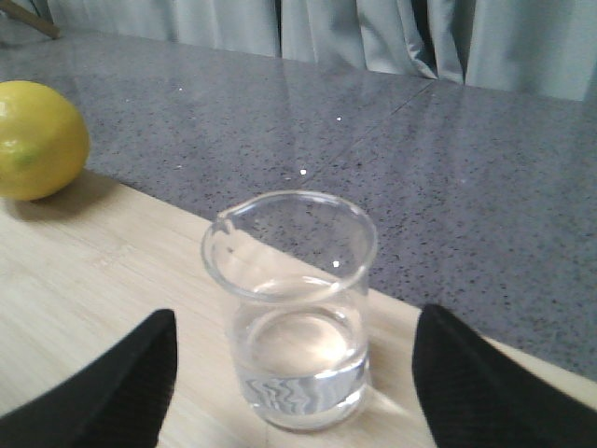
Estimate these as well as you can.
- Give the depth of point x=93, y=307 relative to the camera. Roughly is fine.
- approximately 19 centimeters
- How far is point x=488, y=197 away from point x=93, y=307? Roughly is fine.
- approximately 23 centimeters
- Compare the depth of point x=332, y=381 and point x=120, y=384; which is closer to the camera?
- point x=120, y=384
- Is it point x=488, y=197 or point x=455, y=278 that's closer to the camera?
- point x=455, y=278
